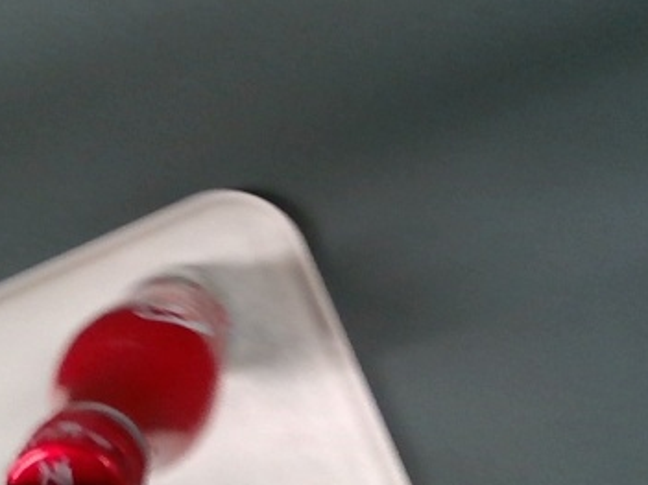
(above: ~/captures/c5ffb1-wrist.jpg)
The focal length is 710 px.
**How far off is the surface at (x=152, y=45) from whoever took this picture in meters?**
0.311

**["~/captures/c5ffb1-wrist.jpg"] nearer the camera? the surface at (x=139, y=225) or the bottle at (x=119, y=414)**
bottle at (x=119, y=414)

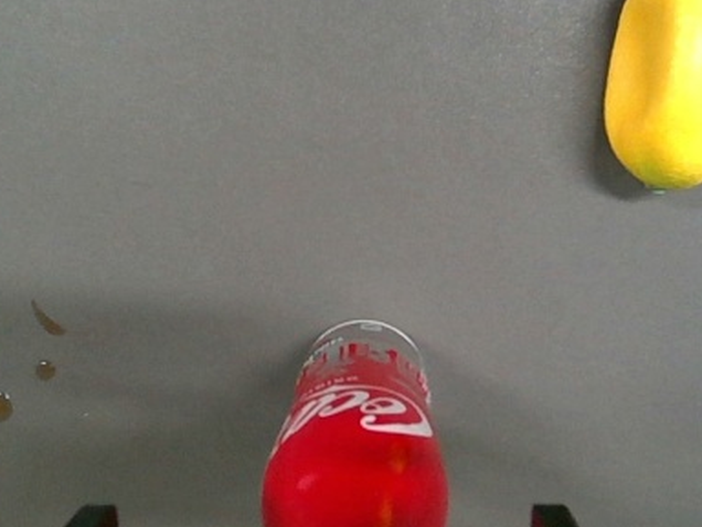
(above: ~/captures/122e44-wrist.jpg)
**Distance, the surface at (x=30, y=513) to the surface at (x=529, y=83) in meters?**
0.284

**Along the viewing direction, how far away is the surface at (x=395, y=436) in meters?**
0.185

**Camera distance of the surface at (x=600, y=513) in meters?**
0.306

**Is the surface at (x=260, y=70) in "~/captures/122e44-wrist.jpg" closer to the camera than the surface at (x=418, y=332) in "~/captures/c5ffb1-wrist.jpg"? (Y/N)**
Y.

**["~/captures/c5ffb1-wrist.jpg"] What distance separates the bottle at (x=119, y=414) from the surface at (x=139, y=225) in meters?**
0.174

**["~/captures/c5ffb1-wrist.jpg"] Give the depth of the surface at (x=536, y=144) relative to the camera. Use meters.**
0.324

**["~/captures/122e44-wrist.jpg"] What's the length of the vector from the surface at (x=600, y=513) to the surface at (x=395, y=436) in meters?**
0.168

